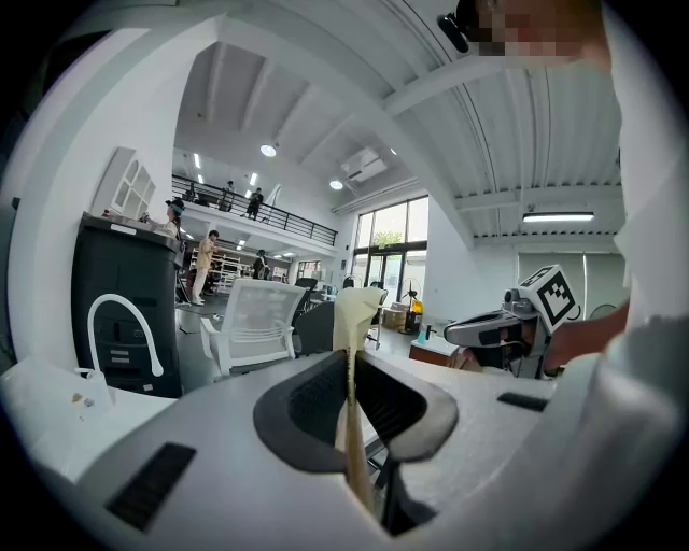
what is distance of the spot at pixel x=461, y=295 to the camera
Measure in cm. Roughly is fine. Maybe 348 centimeters.
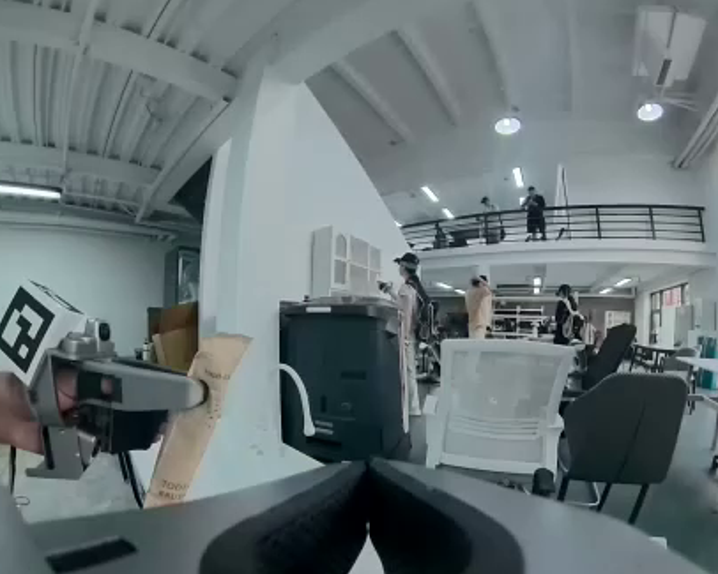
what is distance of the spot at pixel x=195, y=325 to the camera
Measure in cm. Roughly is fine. Maybe 183 centimeters.
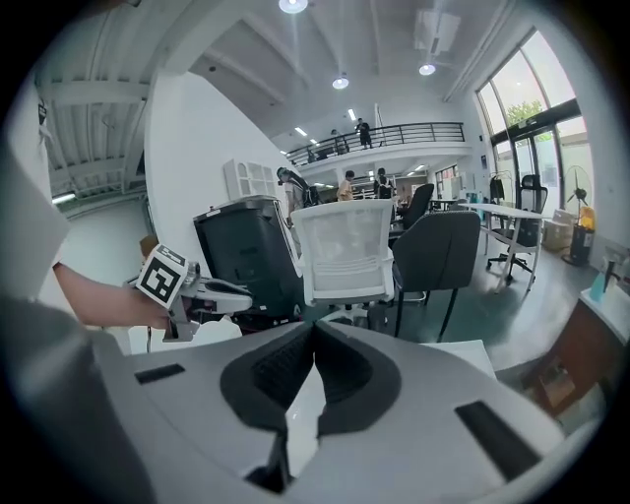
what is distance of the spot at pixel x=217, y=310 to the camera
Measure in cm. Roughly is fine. Maybe 21 centimeters.
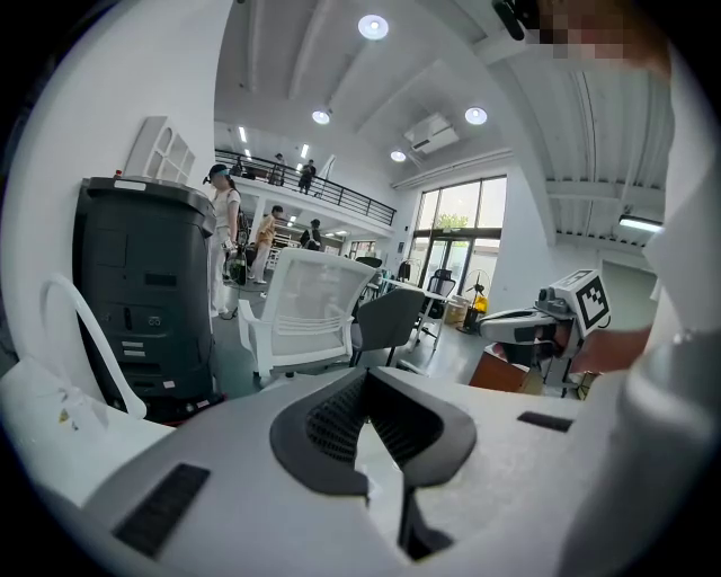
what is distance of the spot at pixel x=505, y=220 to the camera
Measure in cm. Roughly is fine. Maybe 318 centimeters.
